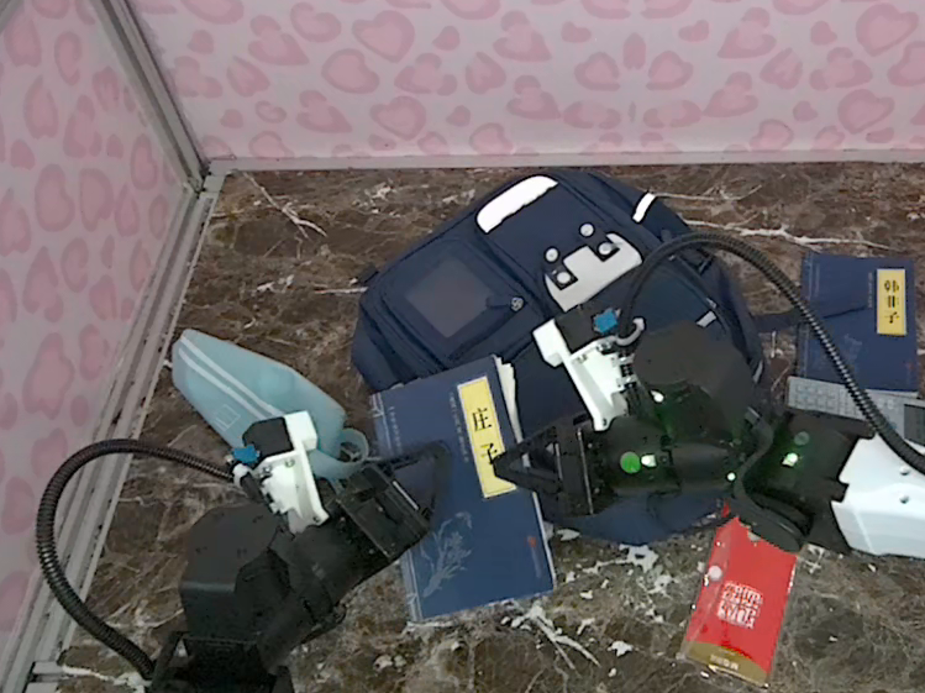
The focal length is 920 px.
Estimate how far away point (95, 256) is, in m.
1.064
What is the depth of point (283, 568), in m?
0.619
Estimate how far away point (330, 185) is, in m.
1.216
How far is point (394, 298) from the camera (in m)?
1.020
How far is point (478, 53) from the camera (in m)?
1.142
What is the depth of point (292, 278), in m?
1.119
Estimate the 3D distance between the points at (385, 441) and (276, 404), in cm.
23.1
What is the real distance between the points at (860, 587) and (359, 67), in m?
0.818
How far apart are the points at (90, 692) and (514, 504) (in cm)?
44.3
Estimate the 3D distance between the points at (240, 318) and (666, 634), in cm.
59.7
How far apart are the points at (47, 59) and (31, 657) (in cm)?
59.3
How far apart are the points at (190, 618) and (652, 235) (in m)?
0.647
